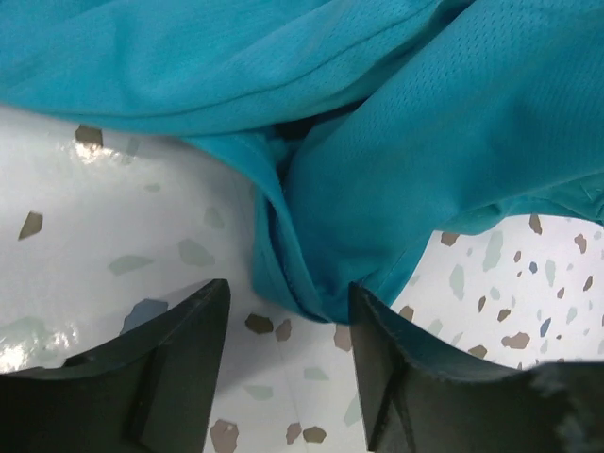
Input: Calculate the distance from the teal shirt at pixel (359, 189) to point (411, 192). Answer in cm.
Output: 1.7
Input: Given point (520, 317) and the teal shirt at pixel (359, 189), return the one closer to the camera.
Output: teal shirt at pixel (359, 189)
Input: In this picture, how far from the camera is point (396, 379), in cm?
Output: 7.6
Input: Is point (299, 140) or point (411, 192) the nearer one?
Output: point (411, 192)
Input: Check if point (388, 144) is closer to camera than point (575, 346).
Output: yes
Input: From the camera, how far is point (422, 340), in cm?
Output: 8.8
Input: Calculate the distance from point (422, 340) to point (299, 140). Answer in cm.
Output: 9.0
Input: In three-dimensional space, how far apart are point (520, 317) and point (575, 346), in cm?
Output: 8.1
